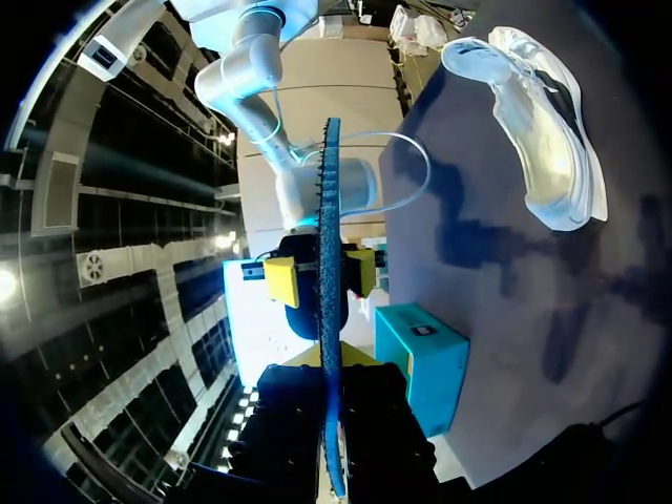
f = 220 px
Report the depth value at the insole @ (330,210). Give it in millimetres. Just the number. 86
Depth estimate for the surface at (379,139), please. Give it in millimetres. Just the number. 2072
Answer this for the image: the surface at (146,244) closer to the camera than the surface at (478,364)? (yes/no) No.
